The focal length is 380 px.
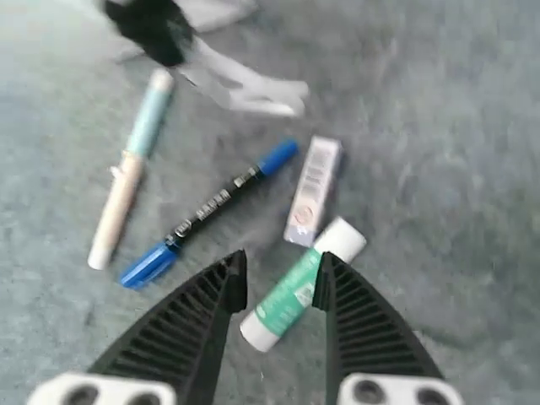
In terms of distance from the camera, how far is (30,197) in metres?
0.30

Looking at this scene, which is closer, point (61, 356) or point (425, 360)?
point (425, 360)

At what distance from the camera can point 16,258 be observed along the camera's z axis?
0.974 ft

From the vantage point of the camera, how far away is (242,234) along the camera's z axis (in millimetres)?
233

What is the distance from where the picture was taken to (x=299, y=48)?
0.25 metres

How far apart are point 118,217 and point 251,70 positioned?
13.4 cm

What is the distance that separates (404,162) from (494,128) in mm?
47

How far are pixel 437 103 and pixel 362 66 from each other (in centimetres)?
5.1

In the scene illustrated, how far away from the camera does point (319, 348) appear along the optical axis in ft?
0.68

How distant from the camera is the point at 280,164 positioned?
231 mm

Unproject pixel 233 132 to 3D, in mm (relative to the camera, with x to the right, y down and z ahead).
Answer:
(-29, -46, 249)

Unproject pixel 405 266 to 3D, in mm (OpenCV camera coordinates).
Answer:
(67, 33, 199)

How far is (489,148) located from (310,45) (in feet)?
0.42

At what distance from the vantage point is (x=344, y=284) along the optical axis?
0.11 m

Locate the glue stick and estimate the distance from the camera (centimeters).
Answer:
[291, 299], 21.1 centimeters

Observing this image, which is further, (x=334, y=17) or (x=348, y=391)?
(x=334, y=17)

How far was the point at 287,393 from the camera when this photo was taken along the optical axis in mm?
210

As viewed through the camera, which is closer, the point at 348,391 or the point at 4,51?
the point at 348,391
